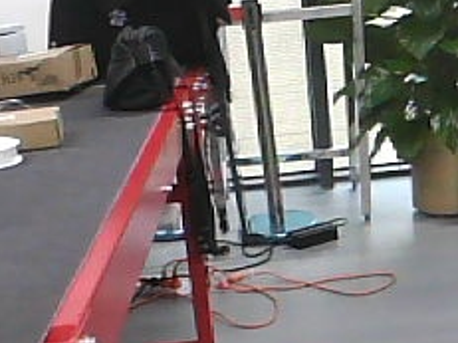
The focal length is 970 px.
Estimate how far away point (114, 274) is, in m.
1.214
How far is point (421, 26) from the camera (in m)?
3.085
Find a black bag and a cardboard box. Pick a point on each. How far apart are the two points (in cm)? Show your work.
Black bag: at (139, 74), depth ≈ 207.7 cm
Cardboard box: at (52, 70), depth ≈ 226.0 cm
Offset in the image plane ≈ 23.0 cm
Depth offset = 226.0 - 207.7 = 18.3 cm
Total distance = sqrt(offset in the image plane^2 + depth offset^2) = sqrt(23.0^2 + 18.3^2) = 29.4 cm
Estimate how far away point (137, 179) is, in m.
1.557
